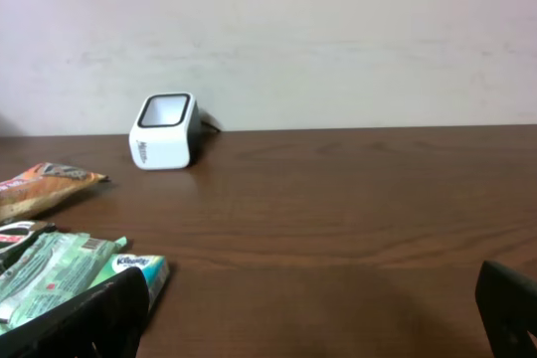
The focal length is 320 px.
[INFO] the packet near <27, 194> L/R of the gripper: left
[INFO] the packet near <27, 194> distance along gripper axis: 0.26 meters
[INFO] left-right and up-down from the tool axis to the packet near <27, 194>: 0.33 meters left, then 0.10 meters down
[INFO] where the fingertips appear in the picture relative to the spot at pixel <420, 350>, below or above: above
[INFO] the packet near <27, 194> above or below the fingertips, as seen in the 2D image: above
